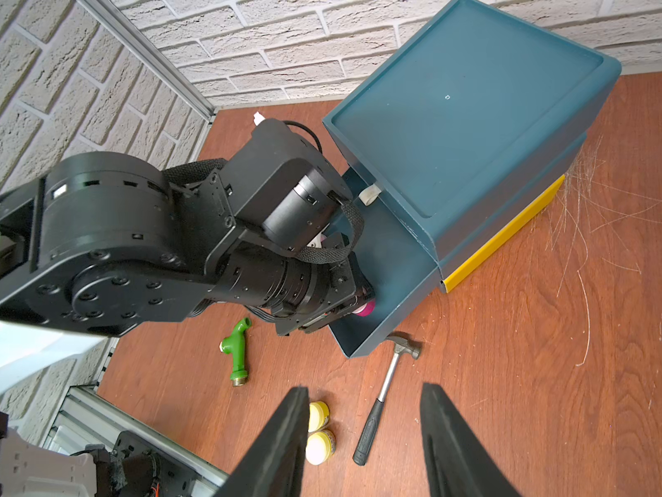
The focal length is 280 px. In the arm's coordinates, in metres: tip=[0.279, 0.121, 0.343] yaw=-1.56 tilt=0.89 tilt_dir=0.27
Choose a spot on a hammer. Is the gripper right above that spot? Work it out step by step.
Hammer: at (403, 347)
Spot straight below the gripper: (439, 376)
Error right in the image ≈ -0.047 m
Error up in the image ≈ 0.035 m
Image right, in the arm's axes = (cos(yaw), sin(yaw)) = (cos(-1.56), sin(-1.56)) = (0.011, -1.000)
Image up, in the arm's axes = (-sin(yaw), cos(yaw)) = (1.000, 0.011)
Move = error right * image right + error up * image up = -0.047 * (0.011, -1.000) + 0.035 * (1.000, 0.011) = (0.034, 0.047) m
New position = tip + move = (0.279, 0.121) + (0.034, 0.047) = (0.313, 0.168) m
Distance to move = sqrt(0.034^2 + 0.047^2) = 0.058 m
Lined up (within 0.02 m)? 0.058 >= 0.02, so no
